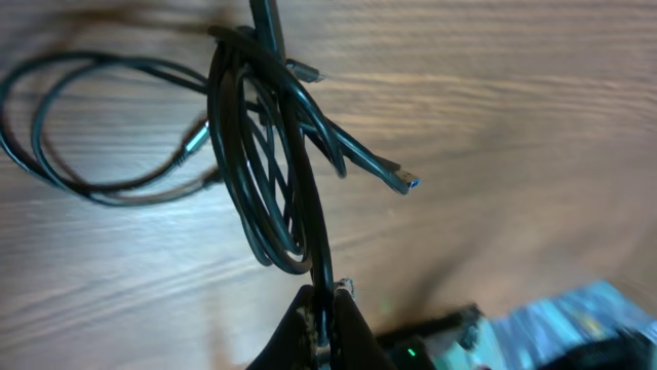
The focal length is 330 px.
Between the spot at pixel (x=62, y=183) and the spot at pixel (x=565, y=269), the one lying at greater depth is the spot at pixel (x=565, y=269).
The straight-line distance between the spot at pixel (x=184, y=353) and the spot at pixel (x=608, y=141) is 56.5 centimetres.
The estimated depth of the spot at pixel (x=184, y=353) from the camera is 34.8 centimetres.
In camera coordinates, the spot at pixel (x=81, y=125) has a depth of 20.0 centimetres.
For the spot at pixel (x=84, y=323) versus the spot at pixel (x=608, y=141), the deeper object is the spot at pixel (x=608, y=141).
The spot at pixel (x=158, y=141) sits 22.2 centimetres from the camera.
